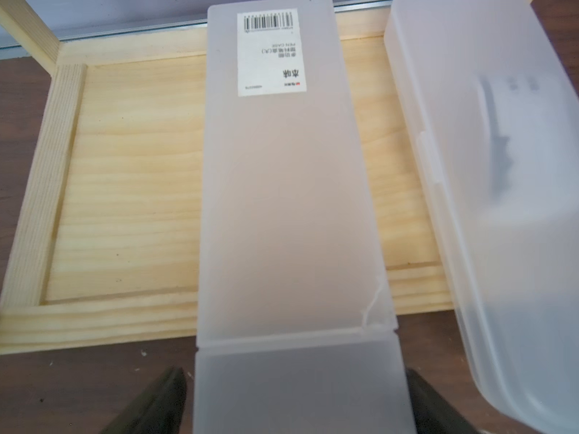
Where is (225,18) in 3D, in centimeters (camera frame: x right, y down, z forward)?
(-3.5, -10.1, 14.0)

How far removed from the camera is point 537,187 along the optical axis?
0.11 m

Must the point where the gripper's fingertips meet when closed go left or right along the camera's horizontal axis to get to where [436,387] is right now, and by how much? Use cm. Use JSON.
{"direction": "right", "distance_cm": 7.3}

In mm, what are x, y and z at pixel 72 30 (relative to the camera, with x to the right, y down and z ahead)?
(-191, -153, 226)

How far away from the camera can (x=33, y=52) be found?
0.16 metres

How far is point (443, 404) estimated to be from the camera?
6.9 centimetres

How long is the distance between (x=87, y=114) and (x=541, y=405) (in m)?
0.27

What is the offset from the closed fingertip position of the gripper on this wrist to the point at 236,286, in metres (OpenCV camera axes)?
(-0.022, -0.030, 0.002)

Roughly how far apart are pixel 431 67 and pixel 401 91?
1.7cm

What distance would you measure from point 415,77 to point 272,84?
0.247 ft

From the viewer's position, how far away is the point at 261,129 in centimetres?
11.8

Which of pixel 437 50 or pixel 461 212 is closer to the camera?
pixel 461 212

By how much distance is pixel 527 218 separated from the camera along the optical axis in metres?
0.10

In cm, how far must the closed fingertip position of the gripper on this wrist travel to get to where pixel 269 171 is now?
7.8

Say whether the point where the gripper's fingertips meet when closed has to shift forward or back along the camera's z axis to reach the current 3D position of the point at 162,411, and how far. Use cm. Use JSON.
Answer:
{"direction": "back", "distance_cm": 1.9}

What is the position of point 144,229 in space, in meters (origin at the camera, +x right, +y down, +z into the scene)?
(-0.081, 0.007, 0.137)

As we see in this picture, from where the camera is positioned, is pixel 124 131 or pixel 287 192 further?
pixel 124 131

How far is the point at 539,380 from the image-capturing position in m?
0.08

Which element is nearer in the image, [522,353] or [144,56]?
[522,353]

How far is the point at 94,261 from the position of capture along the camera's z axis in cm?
13.1

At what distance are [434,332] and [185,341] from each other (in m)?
0.13

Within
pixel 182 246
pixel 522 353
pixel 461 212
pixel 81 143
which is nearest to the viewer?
pixel 522 353

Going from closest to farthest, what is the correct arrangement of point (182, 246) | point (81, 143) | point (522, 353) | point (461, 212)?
point (522, 353)
point (461, 212)
point (182, 246)
point (81, 143)

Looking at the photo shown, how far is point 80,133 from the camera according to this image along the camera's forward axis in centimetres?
15.9

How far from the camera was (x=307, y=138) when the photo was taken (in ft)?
0.38

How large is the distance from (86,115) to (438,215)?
218 mm

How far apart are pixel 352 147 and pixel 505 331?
9.1 cm
